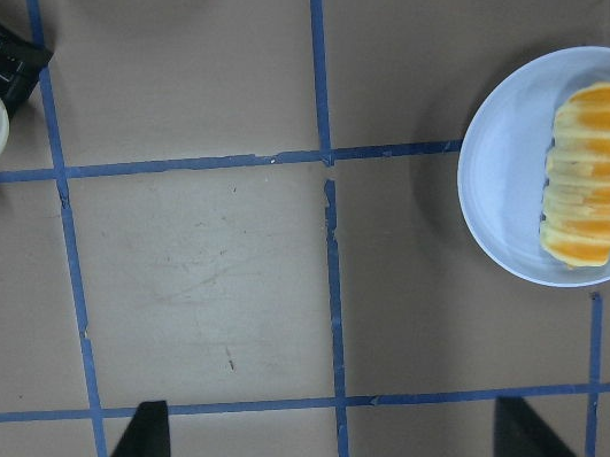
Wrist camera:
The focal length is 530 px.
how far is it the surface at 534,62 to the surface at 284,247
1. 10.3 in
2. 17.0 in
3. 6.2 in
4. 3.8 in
1. 10.3 in

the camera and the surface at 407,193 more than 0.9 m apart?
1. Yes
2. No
2. No

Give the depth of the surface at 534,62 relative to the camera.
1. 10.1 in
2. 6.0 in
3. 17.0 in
3. 17.0 in

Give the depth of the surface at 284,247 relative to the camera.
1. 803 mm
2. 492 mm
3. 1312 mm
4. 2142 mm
2. 492 mm

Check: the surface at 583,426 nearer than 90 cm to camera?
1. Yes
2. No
1. Yes

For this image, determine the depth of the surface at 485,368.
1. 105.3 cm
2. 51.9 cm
2. 51.9 cm

